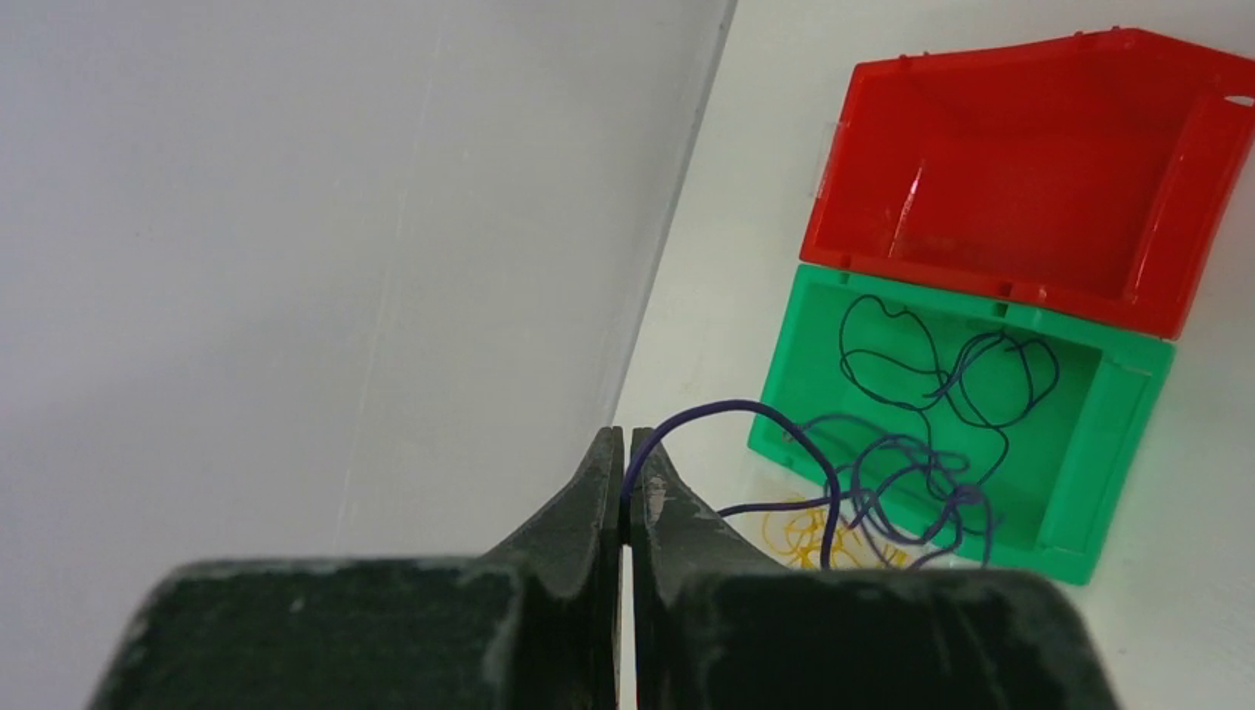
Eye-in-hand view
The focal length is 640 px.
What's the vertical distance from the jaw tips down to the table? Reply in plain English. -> The fingertips are 297 mm off the table.
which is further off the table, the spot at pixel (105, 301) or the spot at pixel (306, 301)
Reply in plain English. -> Of the spot at pixel (105, 301) and the spot at pixel (306, 301), the spot at pixel (105, 301) is higher.
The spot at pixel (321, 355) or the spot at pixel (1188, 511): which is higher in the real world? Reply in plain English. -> The one that's higher is the spot at pixel (321, 355).
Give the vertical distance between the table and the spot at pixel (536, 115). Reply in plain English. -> Measured up from the table, the spot at pixel (536, 115) is at 146 mm.
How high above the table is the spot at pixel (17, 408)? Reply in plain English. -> The spot at pixel (17, 408) is 442 mm above the table.
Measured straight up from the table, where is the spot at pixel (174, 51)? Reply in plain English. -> Measured up from the table, the spot at pixel (174, 51) is at 390 mm.
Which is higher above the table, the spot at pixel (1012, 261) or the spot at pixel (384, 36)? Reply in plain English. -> Of the spot at pixel (1012, 261) and the spot at pixel (384, 36), the spot at pixel (384, 36) is higher.
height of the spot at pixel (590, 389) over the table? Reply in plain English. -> The spot at pixel (590, 389) is 18 mm above the table.
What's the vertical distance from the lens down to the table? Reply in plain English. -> The lens's height over the table is 391 mm.
